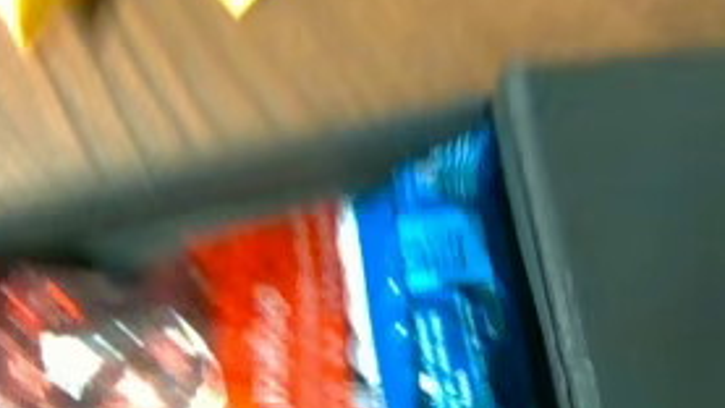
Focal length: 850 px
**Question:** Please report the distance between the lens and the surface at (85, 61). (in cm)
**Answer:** approximately 29.0 cm

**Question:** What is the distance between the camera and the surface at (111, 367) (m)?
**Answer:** approximately 0.232 m

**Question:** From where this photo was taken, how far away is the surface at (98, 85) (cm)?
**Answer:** approximately 28.8 cm

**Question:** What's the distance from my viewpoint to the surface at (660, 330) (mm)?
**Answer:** approximately 187 mm

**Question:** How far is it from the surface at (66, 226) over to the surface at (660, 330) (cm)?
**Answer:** approximately 15.0 cm

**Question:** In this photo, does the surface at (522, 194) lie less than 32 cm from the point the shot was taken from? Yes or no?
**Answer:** yes

